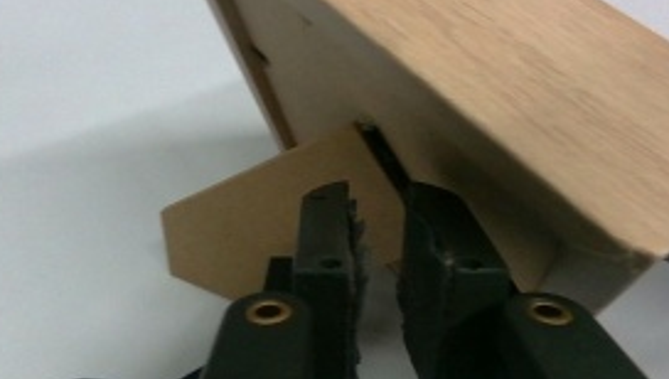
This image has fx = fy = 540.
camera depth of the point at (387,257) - 11.4 centimetres
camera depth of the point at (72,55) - 23.5 centimetres
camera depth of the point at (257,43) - 14.9 centimetres
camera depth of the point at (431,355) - 7.9 centimetres
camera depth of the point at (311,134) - 16.6 centimetres
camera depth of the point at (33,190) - 18.4 centimetres
